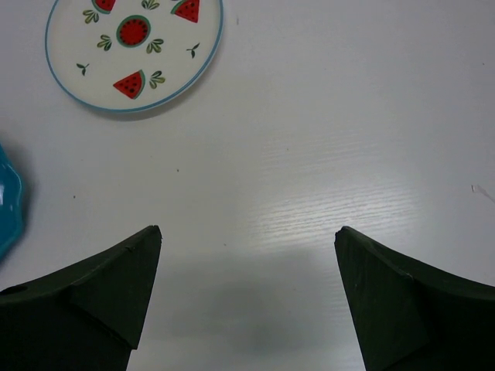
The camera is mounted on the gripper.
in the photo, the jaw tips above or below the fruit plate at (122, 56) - below
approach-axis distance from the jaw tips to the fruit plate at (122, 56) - 26.5 centimetres
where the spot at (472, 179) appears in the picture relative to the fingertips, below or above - above
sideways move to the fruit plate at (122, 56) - left: 14.6 centimetres
